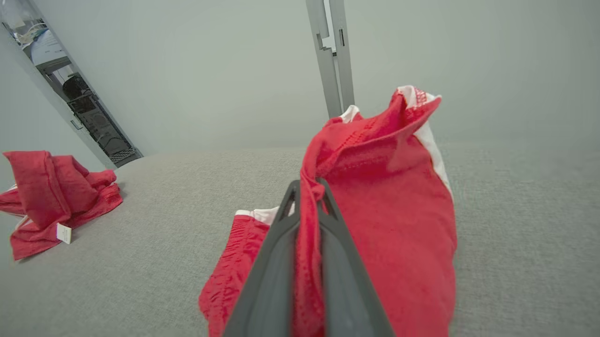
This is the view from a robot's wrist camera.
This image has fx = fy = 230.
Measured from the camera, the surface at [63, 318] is 23.3 centimeters away.
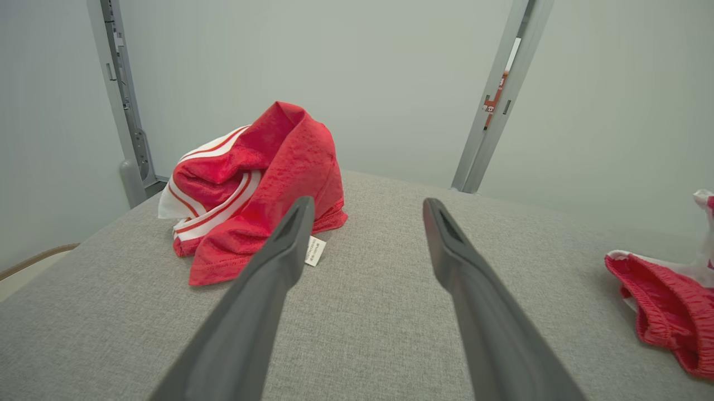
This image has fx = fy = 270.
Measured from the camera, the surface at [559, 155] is 69.7 centimeters away.
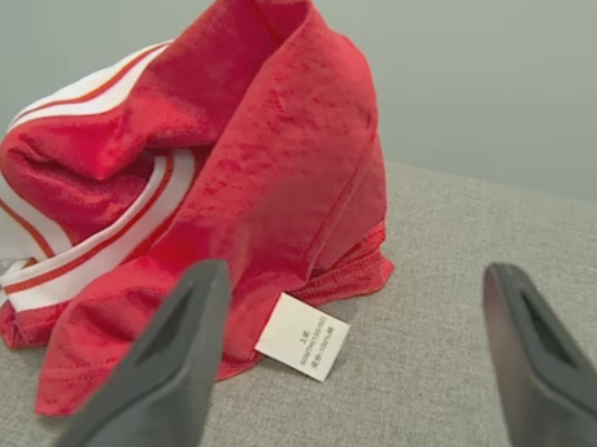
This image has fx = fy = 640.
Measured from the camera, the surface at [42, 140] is 23.9 centimeters away.
